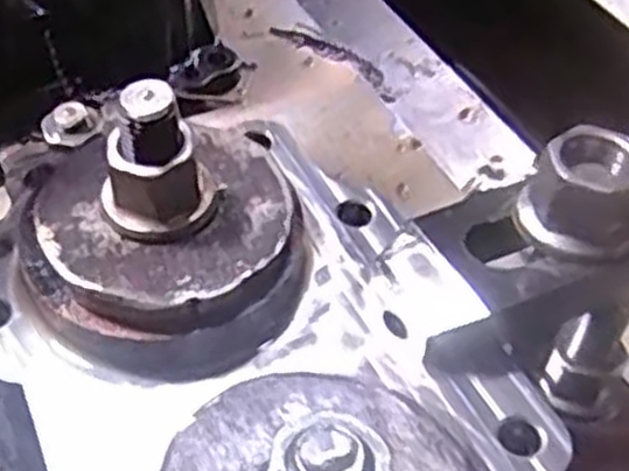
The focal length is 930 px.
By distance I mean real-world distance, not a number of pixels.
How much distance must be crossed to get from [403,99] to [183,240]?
0.962ft

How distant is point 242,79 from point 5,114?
116mm

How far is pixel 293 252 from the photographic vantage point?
0.25 meters

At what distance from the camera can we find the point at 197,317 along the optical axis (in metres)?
0.24

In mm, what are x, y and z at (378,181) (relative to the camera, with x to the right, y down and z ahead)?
(27, -23, 413)

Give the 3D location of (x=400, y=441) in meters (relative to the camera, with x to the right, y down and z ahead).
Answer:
(0.019, 0.046, 0.211)

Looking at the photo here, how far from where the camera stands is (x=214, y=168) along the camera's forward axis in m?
0.27

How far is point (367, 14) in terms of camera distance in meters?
0.57

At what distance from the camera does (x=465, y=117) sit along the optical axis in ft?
1.68

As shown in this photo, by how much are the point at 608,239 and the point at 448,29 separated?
1.819ft

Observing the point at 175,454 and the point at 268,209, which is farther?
the point at 268,209

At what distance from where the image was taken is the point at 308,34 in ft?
1.59

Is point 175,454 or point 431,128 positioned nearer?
point 175,454

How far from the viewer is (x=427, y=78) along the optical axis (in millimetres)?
530

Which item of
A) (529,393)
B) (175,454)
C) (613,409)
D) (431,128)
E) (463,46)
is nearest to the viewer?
(175,454)

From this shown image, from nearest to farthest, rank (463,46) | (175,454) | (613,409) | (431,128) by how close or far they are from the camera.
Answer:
(175,454) → (613,409) → (431,128) → (463,46)

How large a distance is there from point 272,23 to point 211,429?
317 mm

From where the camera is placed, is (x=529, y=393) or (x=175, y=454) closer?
(x=175, y=454)

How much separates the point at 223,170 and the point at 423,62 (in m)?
0.30

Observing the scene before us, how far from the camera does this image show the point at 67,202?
0.26 m

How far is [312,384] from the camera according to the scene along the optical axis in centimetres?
22.2

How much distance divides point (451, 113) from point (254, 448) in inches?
13.24

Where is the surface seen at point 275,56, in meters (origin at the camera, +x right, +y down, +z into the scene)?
(-0.020, -0.090, 0.472)
